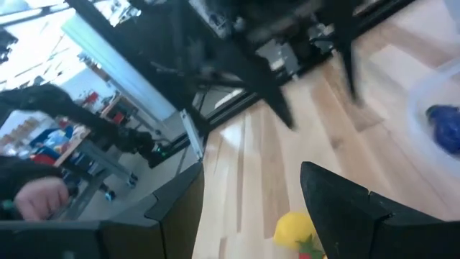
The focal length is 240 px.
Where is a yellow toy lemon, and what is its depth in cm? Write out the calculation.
Position in the image: (295, 230)
Edge pixels: (281, 217), (303, 241)
Span in pixels = √((303 − 281)² + (241 − 217)²) = 33 px
Real span ≈ 3.7 cm
Distance = focal length × real span / span in pixels = 240 × 3.7 / 33 = 26.9 cm
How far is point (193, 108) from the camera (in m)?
0.698
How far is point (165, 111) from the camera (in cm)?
457.4
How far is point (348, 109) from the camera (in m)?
0.404
